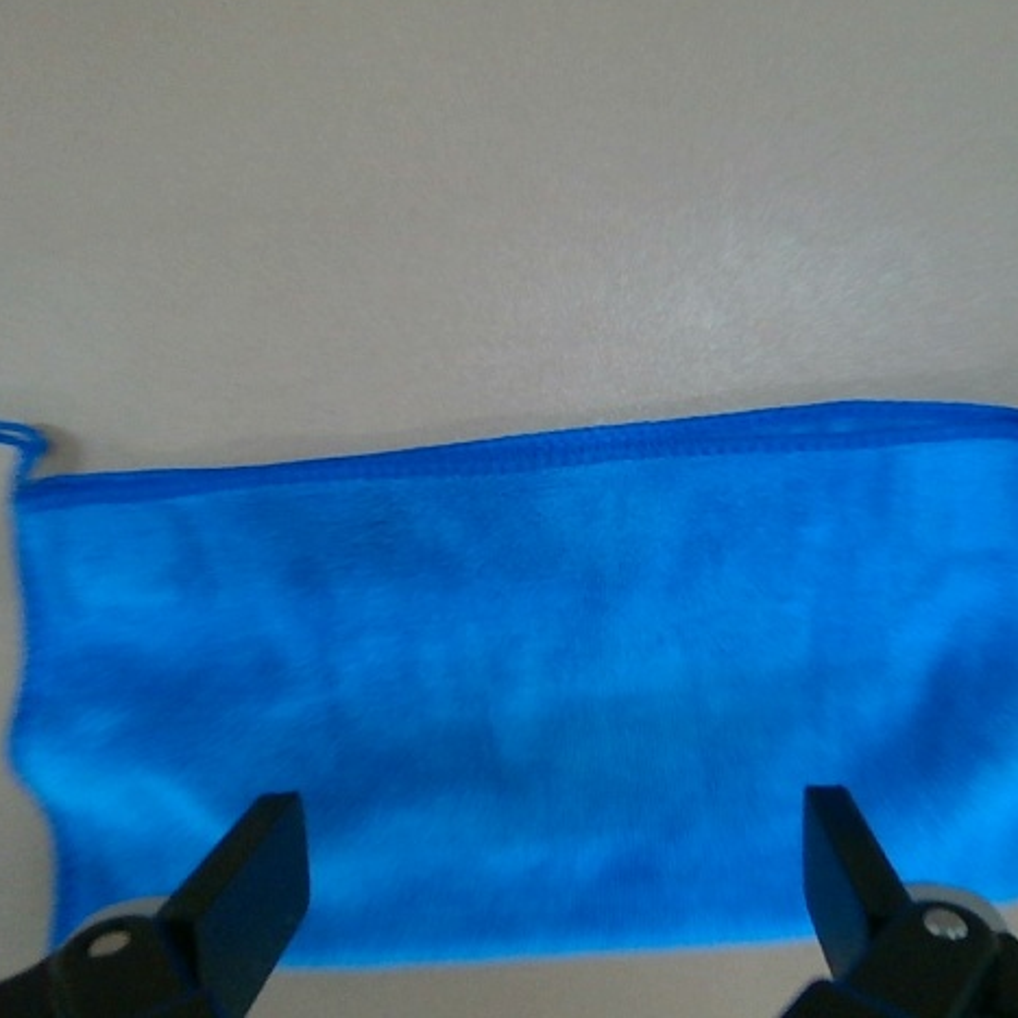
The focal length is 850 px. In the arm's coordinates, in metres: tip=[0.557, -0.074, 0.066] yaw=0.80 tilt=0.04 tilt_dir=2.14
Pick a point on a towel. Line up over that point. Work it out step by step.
Towel: pixel (550, 670)
Spot straight below the gripper: (567, 695)
Error right in the picture ≈ -0.004 m
Error up in the picture ≈ 0.007 m
Picture right, in the arm's axes = (cos(yaw), sin(yaw)) = (cos(0.80), sin(0.80)) = (0.697, 0.717)
Picture up, in the arm's axes = (-sin(yaw), cos(yaw)) = (-0.717, 0.697)
Move = error right × picture right + error up × picture up = -0.004 × (0.697, 0.717) + 0.007 × (-0.717, 0.697) = (-0.008, 0.002) m
Target = tip + move = (0.557, -0.074) + (-0.008, 0.002) = (0.549, -0.072) m
Distance to move = √((-0.008)² + 0.002²) = 0.008 m
Lined up already (within 0.02 m)? 0.008 < 0.02, so yes
